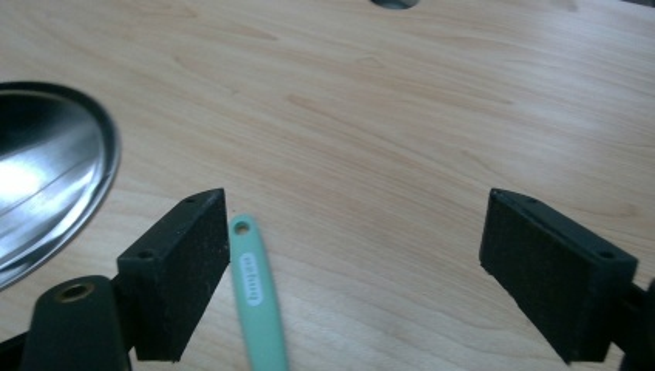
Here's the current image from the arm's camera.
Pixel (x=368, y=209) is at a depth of 180 mm.
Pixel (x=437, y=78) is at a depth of 239 mm.
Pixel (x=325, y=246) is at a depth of 168 mm.
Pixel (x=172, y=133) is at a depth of 202 mm.
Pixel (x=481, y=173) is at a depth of 196 mm.
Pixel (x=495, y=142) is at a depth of 209 mm.
